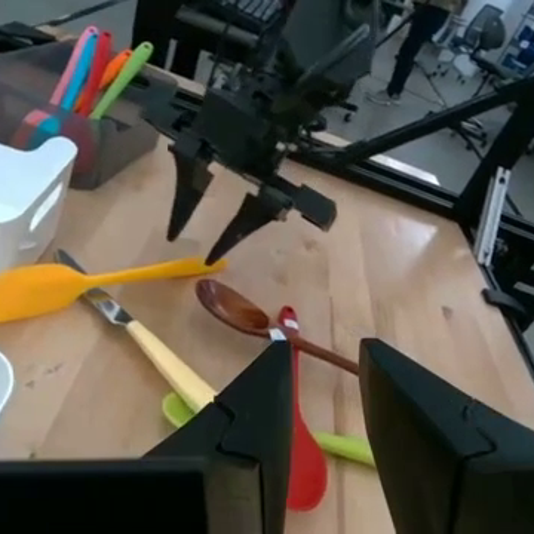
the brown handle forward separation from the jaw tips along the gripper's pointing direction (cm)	24.7
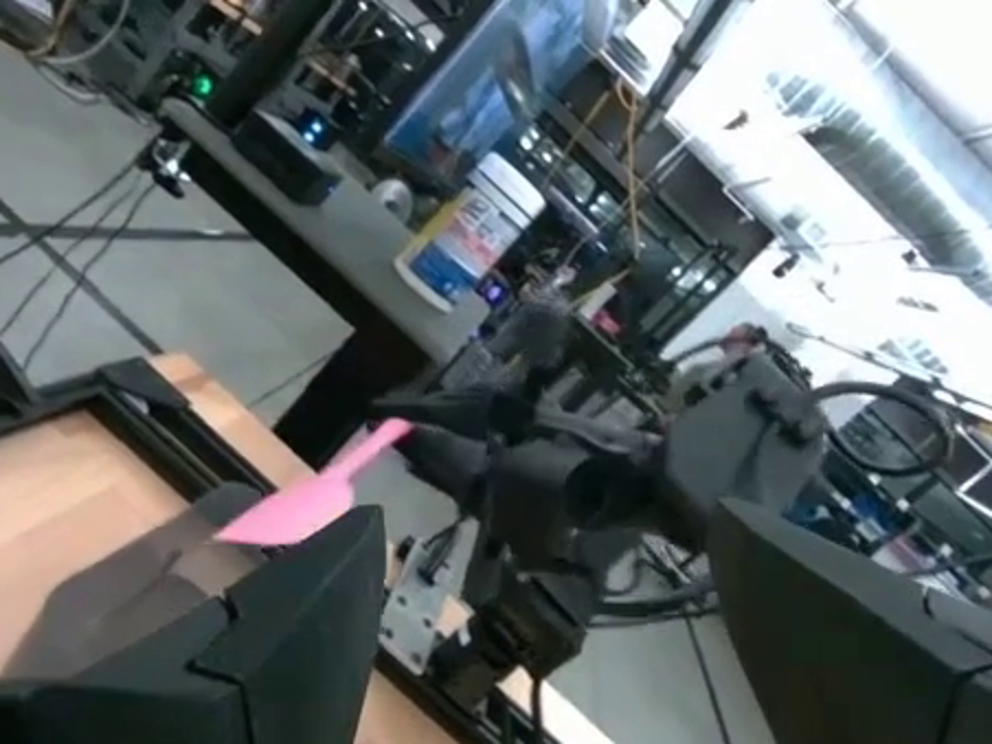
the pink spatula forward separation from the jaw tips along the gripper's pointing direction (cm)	14.7
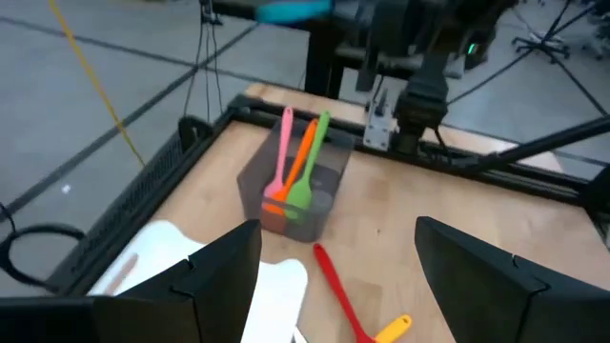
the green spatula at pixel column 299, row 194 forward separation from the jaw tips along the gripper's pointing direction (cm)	34.2
